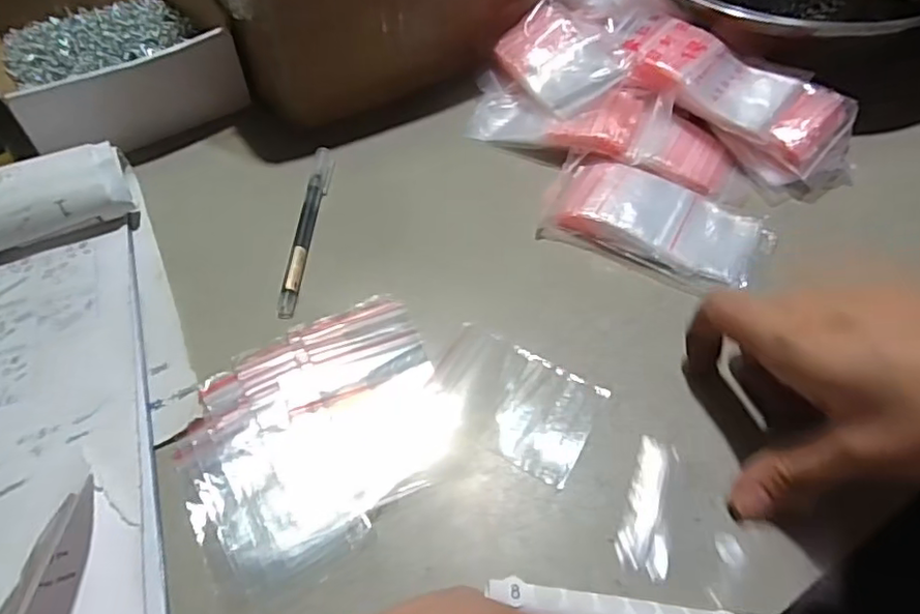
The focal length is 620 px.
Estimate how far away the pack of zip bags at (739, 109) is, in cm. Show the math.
Edge pixels: (626, 51), (847, 155)
Physical span across the view ≈ 16.9 cm
Span in the image = √((847 - 626)² + (155 - 51)²) = 244 px
Depth = focal length × physical span / span in the image = 620 × 16.9 / 244 = 42.9 cm
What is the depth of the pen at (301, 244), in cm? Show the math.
Edge pixels: (327, 149), (283, 320)
Physical span across the view ≈ 11.5 cm
Span in the image = √((327 - 283)² + (320 - 149)²) = 177 px
Depth = focal length × physical span / span in the image = 620 × 11.5 / 177 = 40.3 cm
